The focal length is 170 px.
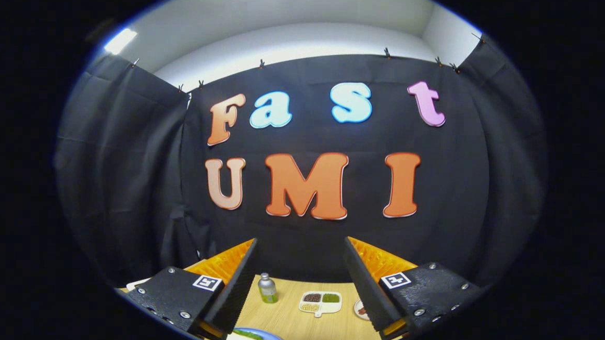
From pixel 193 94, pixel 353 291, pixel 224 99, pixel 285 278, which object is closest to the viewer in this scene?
pixel 353 291

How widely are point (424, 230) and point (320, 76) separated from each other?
3.147ft

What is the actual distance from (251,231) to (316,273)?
41.8 cm

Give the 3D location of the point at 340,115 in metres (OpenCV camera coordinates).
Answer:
(0.162, -0.271, 0.689)

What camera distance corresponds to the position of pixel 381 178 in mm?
628

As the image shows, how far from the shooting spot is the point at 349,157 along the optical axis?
0.669 metres

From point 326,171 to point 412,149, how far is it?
381mm

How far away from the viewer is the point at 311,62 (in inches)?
29.90

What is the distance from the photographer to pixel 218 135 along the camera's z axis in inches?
35.74

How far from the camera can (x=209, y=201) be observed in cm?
93.4

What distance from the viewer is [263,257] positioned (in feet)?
2.567

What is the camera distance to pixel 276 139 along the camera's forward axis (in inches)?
30.54

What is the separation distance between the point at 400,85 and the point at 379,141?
1.194ft

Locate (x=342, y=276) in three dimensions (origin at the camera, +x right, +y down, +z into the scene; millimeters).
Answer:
(192, 586, 653)

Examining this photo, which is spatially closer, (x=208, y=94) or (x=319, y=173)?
(x=319, y=173)

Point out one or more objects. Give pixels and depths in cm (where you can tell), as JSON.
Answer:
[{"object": "small grey bottle", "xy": [267, 288], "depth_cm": 43.4}, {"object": "wooden table", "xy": [297, 323]}]

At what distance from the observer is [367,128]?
652 mm

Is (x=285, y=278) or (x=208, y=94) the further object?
(x=208, y=94)
